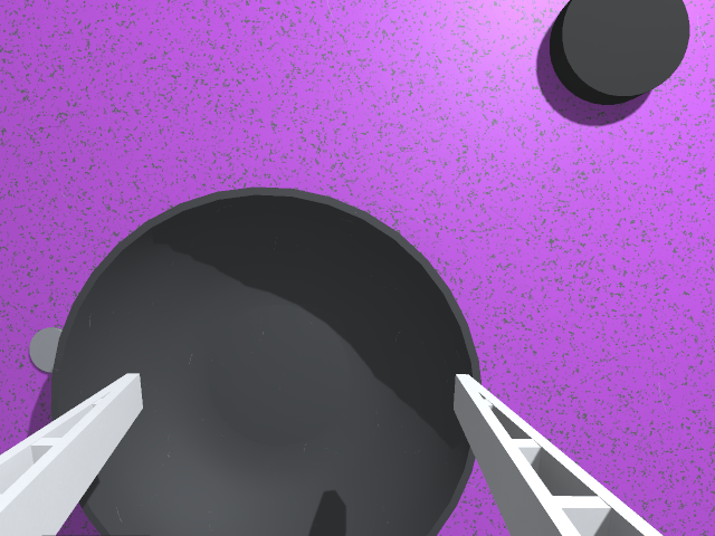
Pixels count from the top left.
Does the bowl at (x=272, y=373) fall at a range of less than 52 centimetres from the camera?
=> yes
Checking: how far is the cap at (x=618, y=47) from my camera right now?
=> around 20.7 centimetres
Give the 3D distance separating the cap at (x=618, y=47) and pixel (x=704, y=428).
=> around 17.8 centimetres
